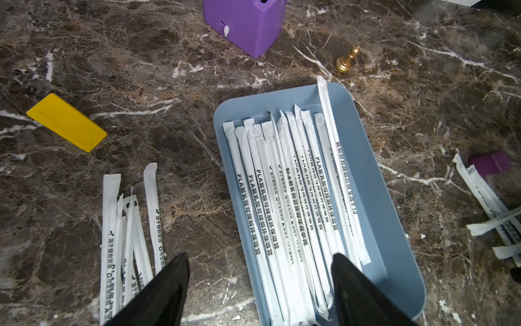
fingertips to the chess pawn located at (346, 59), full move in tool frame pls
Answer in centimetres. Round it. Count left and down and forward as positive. (-15, -9, 26)
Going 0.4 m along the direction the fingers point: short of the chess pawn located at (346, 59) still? no
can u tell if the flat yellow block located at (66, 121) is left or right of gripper left
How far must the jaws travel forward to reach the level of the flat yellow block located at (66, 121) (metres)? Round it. 0.13
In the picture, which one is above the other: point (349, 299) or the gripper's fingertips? the gripper's fingertips
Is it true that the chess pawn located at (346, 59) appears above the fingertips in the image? yes
